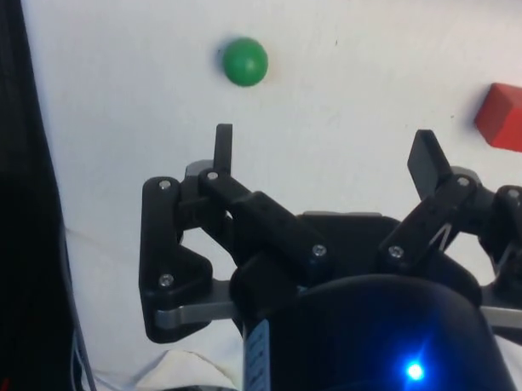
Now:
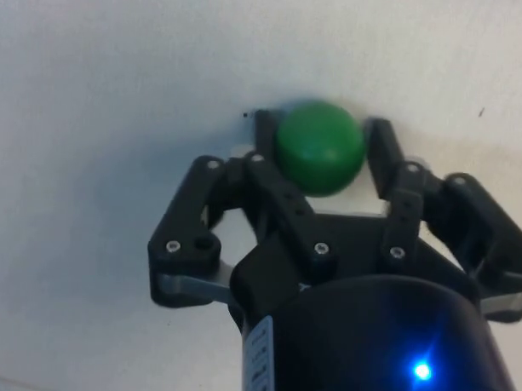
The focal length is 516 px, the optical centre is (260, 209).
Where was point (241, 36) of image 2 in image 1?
[213, 7]
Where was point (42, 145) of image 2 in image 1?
[115, 74]
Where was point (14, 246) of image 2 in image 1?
[95, 143]
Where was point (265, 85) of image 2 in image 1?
[227, 33]
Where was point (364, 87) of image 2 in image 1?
[276, 31]
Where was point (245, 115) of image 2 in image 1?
[219, 50]
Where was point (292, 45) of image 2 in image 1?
[238, 11]
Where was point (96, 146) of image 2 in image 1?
[143, 74]
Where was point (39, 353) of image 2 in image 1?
[105, 227]
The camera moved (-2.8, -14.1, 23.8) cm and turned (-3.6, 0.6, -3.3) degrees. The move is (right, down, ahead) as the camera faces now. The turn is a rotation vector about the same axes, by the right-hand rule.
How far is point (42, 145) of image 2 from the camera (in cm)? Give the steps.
In image 1: (115, 74)
Lens distortion: small
Without the rotation = (115, 74) rotated by (3.6, -0.6, 3.3) degrees = (115, 30)
Disparity in y = 30 − 145 = -115 px
Pixels from centre = 30 − 209 = -179 px
Depth = (focal length × move down − pixels from centre × move ahead) / disparity = (516 × (-14.1) − (-179) × 23.8) / (-115) = (-7275.6 − (-4260.2)) / (-115) = -3015.4 / (-115) = 26.2 cm
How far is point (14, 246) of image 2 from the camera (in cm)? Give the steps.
In image 1: (95, 143)
Lens distortion: small
Without the rotation = (95, 143) rotated by (3.6, -0.6, 3.3) degrees = (92, 100)
Disparity in y = 100 − 246 = -146 px
Pixels from centre = 100 − 209 = -109 px
Depth = (focal length × move down − pixels from centre × move ahead) / disparity = (516 × (-14.1) − (-109) × 23.8) / (-146) = (-7275.6 − (-2594.2)) / (-146) = -4681.4 / (-146) = 32.1 cm
